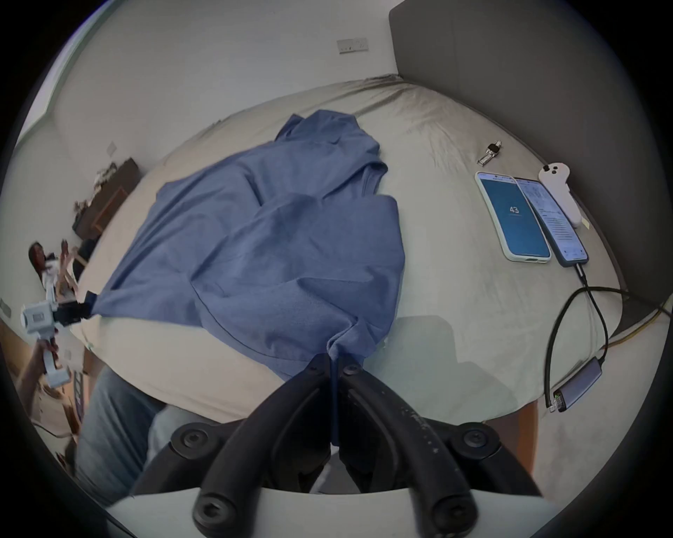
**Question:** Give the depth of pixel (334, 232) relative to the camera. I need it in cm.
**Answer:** Roughly 20.8 cm from the viewpoint.

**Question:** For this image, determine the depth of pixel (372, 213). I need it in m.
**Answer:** About 0.206 m from the camera.

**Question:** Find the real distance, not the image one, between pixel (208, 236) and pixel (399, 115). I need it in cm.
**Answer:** It's about 49.2 cm.

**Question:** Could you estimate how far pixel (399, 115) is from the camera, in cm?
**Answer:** The depth is 37.9 cm.

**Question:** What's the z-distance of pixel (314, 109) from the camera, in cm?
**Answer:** The depth is 52.6 cm.

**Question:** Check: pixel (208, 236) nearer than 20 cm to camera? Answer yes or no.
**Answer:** no

